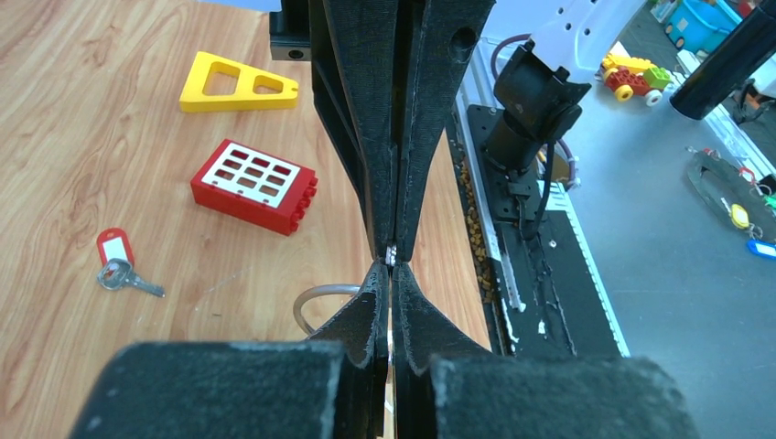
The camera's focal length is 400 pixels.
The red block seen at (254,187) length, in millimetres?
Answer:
103
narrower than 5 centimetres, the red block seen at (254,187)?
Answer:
no
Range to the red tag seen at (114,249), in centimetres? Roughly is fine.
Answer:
33
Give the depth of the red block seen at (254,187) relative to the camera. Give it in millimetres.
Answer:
365
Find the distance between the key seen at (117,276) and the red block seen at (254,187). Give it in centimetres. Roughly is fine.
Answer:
13
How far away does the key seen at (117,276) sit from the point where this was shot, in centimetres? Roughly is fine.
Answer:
32
